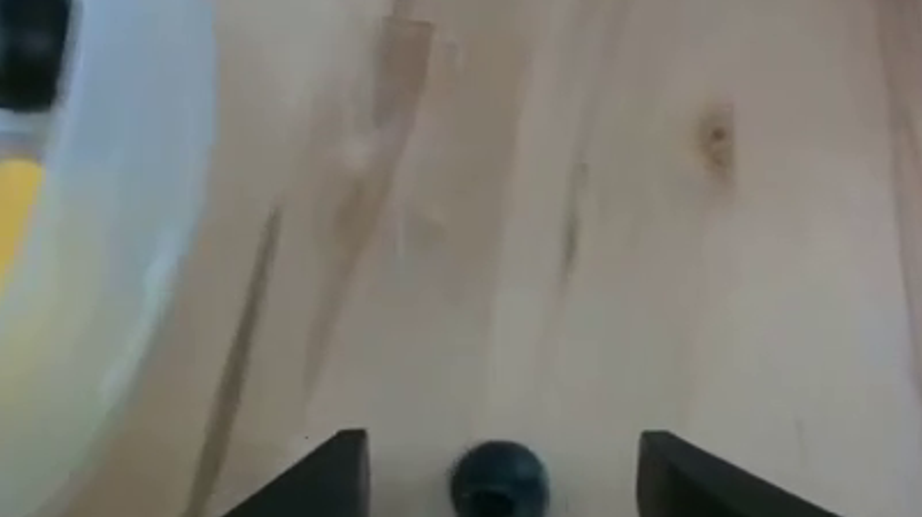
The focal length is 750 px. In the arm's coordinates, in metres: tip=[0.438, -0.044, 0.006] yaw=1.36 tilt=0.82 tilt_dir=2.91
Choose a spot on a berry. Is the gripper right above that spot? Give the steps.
Berry: at (502, 490)
Spot straight below the gripper: (514, 483)
Offset right in the picture ≈ -0.002 m
Offset up in the picture ≈ -0.001 m
Picture right, in the arm's axes = (cos(yaw), sin(yaw)) = (cos(1.36), sin(1.36)) = (0.209, 0.978)
Picture up, in the arm's axes = (-sin(yaw), cos(yaw)) = (-0.978, 0.209)
Move = offset right × picture right + offset up × picture up = -0.002 × (0.209, 0.978) + (-0.001) × (-0.978, 0.209) = (0.001, -0.002) m
New position = tip + move = (0.438, -0.044) + (0.001, -0.002) = (0.439, -0.046) m
Distance to move = √(0.001² + (-0.002)²) = 0.002 m
Lined up (within 0.02 m)? 0.002 < 0.02, so yes
